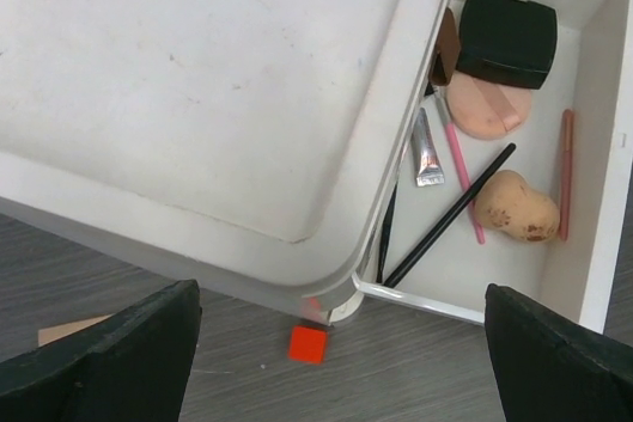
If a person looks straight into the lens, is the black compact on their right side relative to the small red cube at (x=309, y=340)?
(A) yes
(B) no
B
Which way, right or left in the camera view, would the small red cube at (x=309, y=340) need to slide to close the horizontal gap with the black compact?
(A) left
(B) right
B
